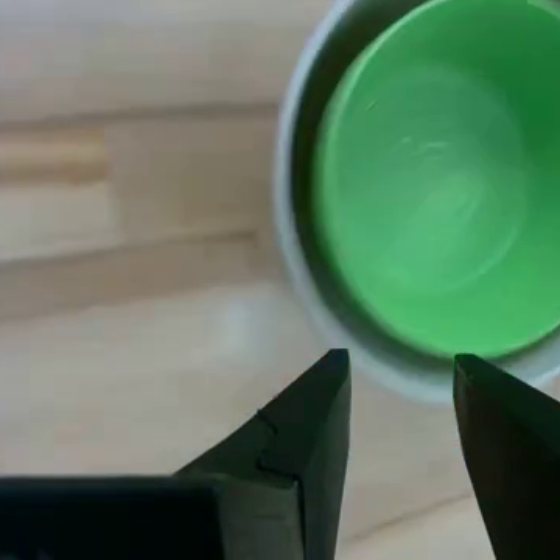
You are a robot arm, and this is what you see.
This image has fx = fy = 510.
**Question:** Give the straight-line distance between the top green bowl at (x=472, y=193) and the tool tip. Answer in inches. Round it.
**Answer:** 5 inches

